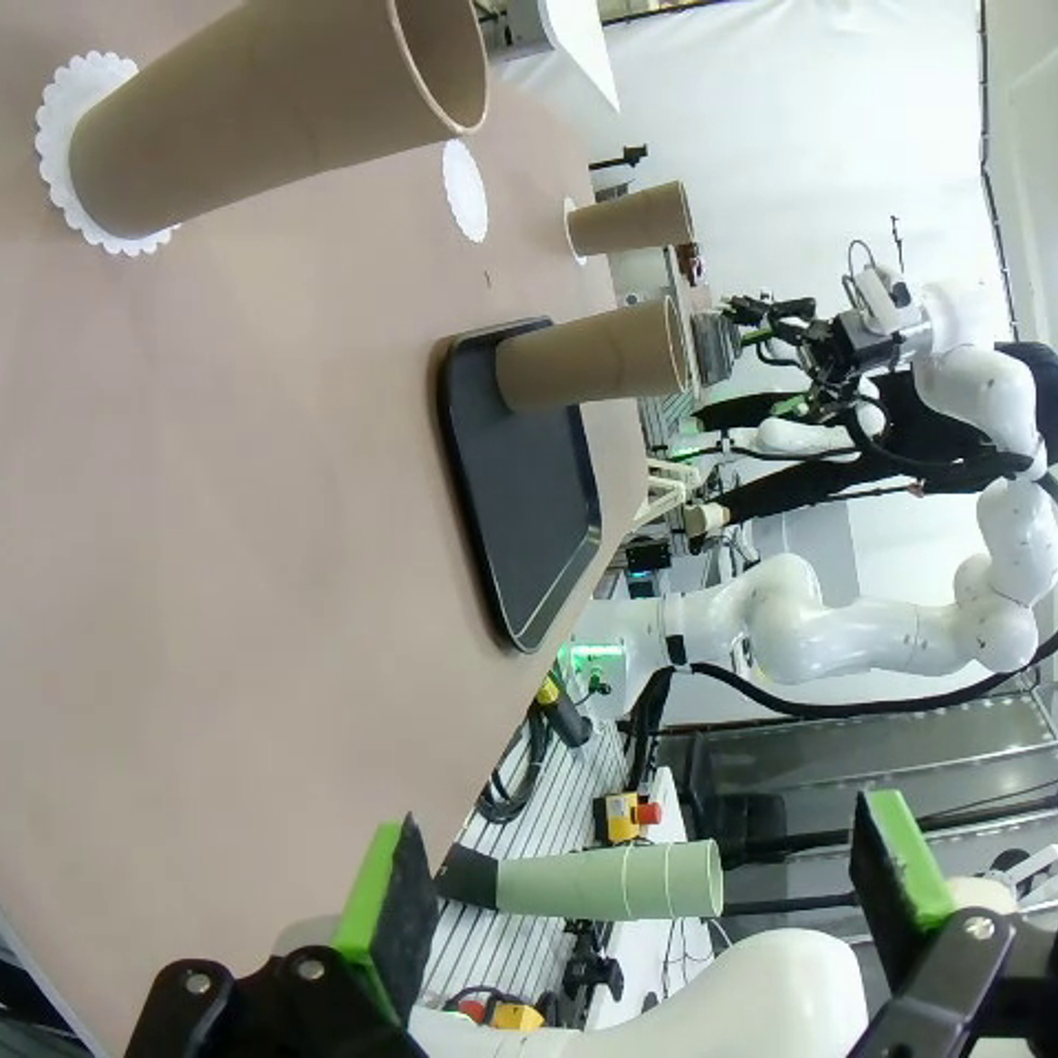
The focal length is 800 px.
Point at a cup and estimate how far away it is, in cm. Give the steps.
Position in the image: (627, 351)
Edge pixels: (581, 320), (601, 397)
Size in pixels = √((601 - 581)² + (397 - 320)²) = 80 px
Physical size ≈ 6.7 cm
Distance = focal length × physical size / size in pixels = 800 × 6.7 / 80 = 67.0 cm
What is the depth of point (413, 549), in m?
0.502
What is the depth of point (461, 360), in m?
0.603
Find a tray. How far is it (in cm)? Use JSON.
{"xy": [523, 474], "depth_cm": 76.1}
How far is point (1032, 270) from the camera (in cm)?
288.4
